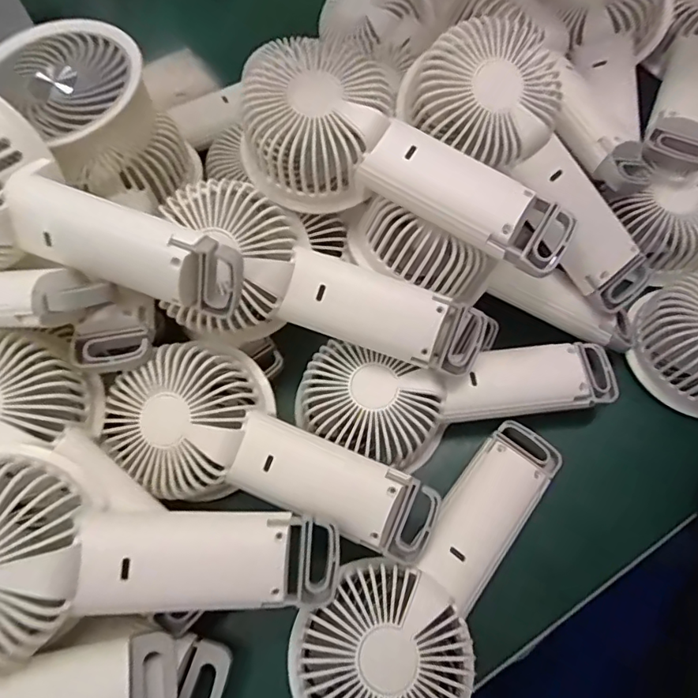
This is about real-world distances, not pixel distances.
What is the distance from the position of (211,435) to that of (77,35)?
0.228m

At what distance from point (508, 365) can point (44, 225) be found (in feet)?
0.822

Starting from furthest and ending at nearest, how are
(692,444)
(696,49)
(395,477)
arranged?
(696,49), (692,444), (395,477)

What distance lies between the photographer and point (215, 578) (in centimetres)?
21.5

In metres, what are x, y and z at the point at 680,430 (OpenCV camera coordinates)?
(0.205, 0.051, 0.315)

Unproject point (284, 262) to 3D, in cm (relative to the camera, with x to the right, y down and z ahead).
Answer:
(-3.3, -4.4, 26.1)

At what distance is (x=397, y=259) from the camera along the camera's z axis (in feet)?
0.925

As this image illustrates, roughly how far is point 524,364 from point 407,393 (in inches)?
3.02

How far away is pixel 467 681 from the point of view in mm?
250

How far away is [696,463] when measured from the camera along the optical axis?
306 mm

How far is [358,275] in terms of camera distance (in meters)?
0.267

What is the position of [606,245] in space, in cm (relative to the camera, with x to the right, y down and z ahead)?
(14.6, -5.9, 29.0)

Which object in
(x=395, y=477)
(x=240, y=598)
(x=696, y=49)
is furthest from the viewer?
(x=696, y=49)

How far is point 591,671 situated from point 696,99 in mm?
386

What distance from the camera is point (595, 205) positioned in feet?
0.947

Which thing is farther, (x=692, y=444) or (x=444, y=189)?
(x=692, y=444)

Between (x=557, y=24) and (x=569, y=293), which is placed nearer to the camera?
(x=569, y=293)

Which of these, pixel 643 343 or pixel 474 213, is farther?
pixel 643 343

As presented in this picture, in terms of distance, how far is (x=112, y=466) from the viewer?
24.7 centimetres

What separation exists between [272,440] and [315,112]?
167 millimetres

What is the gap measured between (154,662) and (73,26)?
32.4cm

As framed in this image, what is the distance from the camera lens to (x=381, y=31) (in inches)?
14.88

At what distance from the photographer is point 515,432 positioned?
29.0cm
